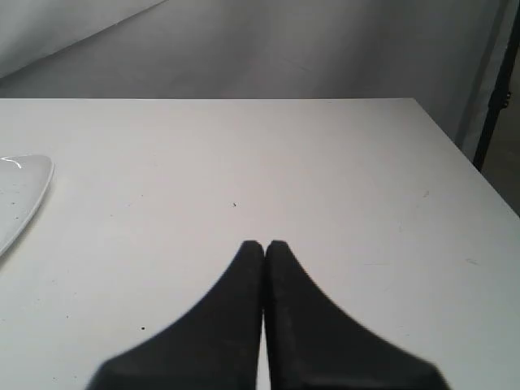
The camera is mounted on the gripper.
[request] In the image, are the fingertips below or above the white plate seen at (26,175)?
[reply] below
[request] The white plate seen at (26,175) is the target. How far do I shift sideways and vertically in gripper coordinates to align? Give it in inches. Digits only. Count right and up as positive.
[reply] (-10.5, -3.3)
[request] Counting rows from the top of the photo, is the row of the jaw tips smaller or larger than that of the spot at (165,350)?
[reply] smaller
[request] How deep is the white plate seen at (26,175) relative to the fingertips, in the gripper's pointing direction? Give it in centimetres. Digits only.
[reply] 34.0
